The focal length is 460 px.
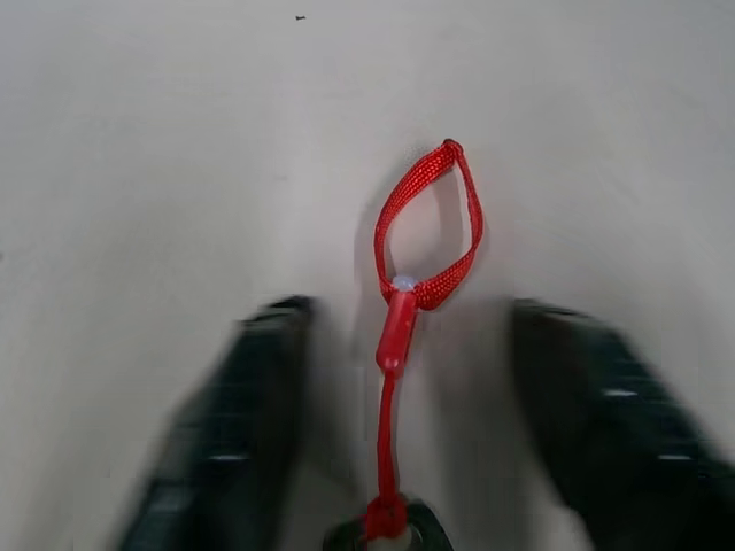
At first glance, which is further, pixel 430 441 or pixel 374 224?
pixel 374 224

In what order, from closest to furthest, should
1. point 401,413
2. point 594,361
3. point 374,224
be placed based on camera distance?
1. point 594,361
2. point 401,413
3. point 374,224

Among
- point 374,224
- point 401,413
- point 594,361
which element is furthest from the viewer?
point 374,224

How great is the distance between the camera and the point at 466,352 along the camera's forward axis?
9.8 centimetres

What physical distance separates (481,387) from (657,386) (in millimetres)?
35

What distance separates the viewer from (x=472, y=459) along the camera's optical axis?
3.47 inches

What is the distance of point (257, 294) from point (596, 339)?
0.072 metres

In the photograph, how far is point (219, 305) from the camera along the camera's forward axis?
0.106 meters

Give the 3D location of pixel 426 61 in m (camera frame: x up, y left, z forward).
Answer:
(0.071, -0.022, 0.148)

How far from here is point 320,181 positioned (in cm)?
12.3

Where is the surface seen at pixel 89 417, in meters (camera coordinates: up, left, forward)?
(-0.030, 0.057, 0.093)

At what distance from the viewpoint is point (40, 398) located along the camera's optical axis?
9.4 cm

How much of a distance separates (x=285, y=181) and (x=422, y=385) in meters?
0.066

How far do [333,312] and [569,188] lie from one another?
0.071 m

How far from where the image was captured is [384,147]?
0.128 m

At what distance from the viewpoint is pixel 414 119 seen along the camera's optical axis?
0.437ft

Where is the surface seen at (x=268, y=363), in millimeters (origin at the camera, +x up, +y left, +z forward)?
(-14, 15, 72)

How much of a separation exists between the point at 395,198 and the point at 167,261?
0.059 meters

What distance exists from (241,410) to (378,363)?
3.4cm

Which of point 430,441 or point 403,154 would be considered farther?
point 403,154

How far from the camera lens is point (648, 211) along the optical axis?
0.384 ft

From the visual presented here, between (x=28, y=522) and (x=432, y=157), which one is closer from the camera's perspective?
(x=28, y=522)

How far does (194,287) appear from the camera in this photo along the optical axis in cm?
10.9
